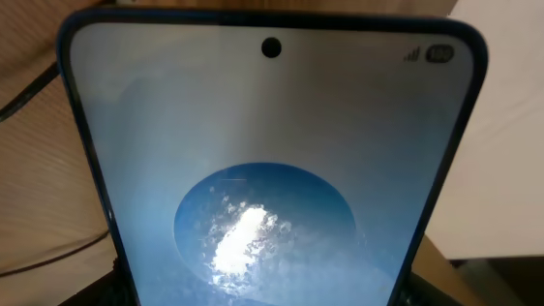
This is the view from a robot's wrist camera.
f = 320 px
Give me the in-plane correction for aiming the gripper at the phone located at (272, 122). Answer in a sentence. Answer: Move 0.3 centimetres to the right and 5.3 centimetres up to align with the phone located at (272, 122).
